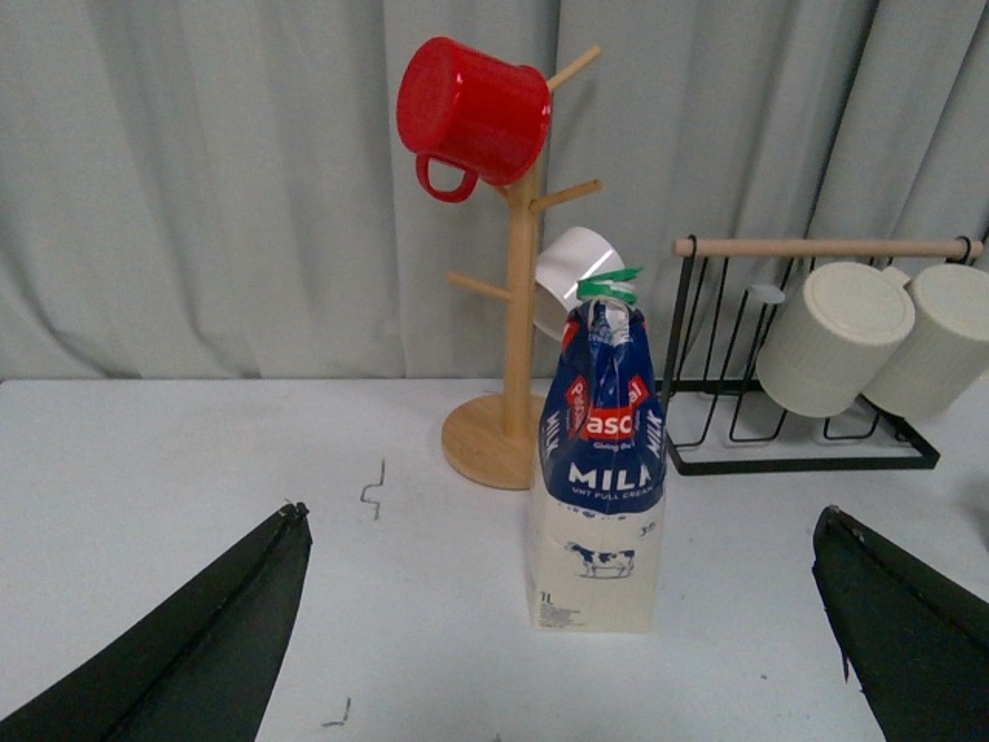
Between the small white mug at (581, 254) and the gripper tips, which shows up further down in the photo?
the gripper tips
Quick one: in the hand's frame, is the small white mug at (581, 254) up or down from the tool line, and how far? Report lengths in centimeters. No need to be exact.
down by 8 cm
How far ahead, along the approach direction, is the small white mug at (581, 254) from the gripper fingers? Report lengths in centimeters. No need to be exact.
38 cm
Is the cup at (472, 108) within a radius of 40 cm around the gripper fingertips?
yes
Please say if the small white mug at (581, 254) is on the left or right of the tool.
right
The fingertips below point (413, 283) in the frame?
yes
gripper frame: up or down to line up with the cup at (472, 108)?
up
